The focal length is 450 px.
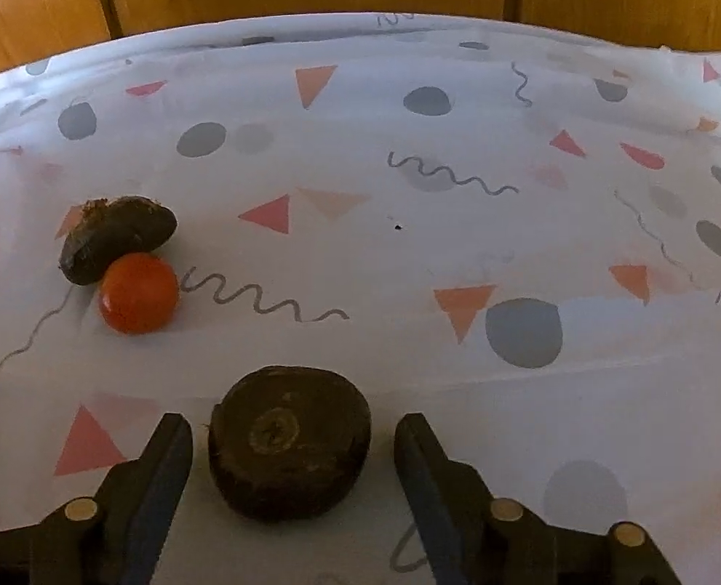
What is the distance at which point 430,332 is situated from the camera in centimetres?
15.3

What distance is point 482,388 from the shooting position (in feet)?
0.453

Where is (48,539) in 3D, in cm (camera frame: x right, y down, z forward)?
(-5.2, 4.3, 5.4)

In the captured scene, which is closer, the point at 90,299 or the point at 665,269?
the point at 90,299

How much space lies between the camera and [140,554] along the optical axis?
6.4cm

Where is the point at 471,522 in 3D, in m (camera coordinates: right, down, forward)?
(0.022, 0.043, 0.075)

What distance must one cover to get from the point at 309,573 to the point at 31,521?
0.087m

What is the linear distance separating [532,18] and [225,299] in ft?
1.332

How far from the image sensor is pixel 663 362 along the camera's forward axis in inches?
5.66

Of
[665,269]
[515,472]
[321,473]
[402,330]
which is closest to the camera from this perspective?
[321,473]

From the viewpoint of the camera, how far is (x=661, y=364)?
14.3cm

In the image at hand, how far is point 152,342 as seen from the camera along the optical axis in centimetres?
14.6

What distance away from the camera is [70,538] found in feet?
0.185

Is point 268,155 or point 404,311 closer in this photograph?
point 404,311

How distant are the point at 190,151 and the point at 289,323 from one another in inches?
5.53

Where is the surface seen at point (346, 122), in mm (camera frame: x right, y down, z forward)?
(-6, -99, 249)

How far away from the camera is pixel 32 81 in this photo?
1.036 ft

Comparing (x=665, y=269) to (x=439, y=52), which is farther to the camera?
(x=439, y=52)

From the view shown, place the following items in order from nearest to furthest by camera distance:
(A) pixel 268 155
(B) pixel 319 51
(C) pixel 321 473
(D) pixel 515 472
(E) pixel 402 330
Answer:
(C) pixel 321 473 < (D) pixel 515 472 < (E) pixel 402 330 < (A) pixel 268 155 < (B) pixel 319 51

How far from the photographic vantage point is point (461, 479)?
0.088 m

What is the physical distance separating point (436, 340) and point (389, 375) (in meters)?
0.022

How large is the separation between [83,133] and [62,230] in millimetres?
103

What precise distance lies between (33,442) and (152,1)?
1.313 feet
